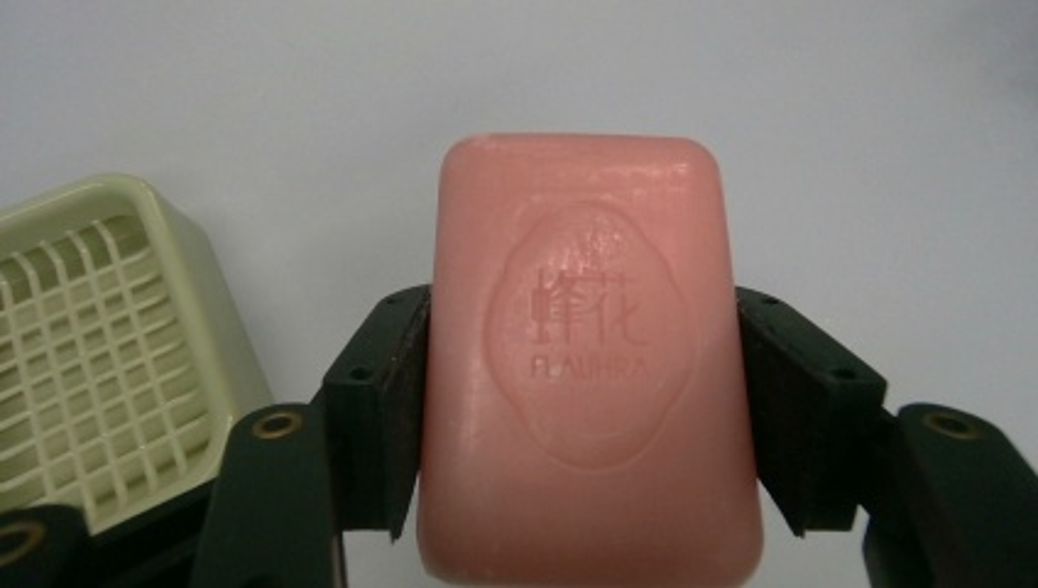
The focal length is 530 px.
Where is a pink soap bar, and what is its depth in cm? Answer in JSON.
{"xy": [588, 476], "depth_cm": 7.5}
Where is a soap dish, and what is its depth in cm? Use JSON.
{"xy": [130, 378], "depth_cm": 17.0}
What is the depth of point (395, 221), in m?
0.21
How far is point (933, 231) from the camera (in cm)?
22.0
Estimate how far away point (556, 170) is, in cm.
8.7
